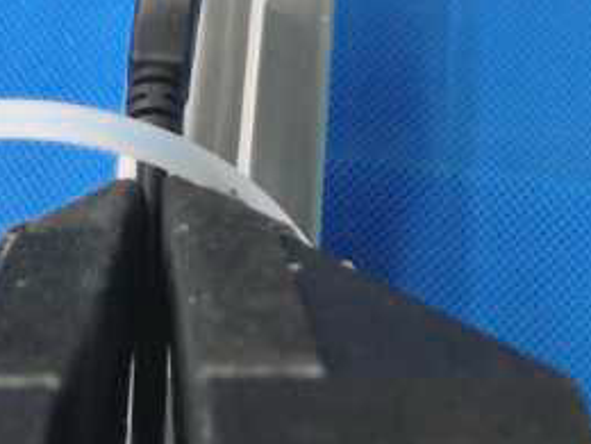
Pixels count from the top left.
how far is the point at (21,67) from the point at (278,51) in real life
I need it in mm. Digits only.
48
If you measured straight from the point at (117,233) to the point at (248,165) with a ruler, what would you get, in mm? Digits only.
76
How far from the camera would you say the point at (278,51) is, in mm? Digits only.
214
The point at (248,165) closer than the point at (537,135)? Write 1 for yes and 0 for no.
1
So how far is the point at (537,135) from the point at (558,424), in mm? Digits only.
157
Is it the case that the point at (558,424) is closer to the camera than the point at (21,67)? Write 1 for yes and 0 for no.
1
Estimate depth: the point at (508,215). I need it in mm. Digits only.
235
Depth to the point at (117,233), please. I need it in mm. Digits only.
133
